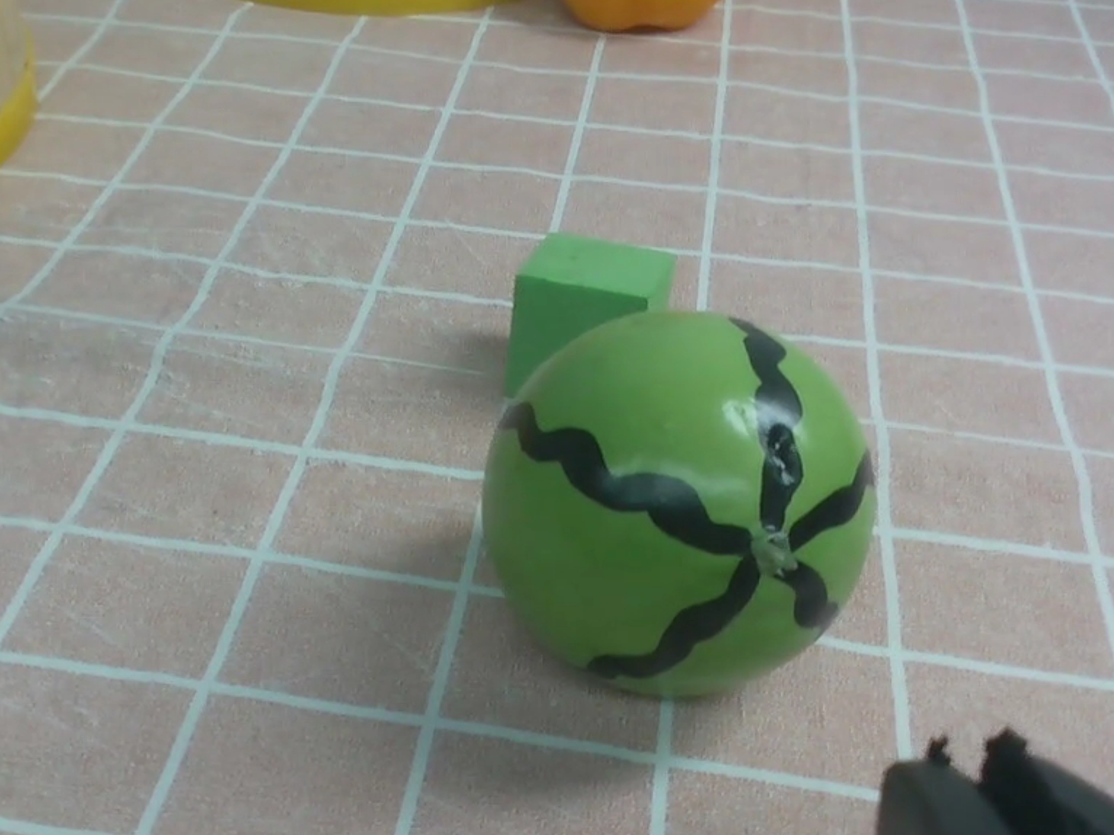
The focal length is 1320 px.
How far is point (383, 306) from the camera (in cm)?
38.0
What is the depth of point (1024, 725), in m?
0.27
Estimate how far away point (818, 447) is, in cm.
23.1
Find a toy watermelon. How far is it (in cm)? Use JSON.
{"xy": [681, 498], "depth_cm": 22.5}
